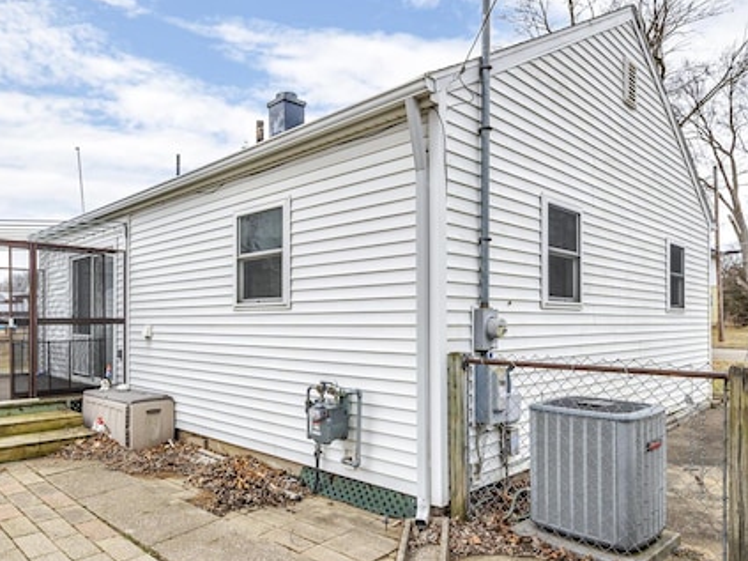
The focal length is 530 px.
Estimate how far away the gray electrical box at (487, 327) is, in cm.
408.6
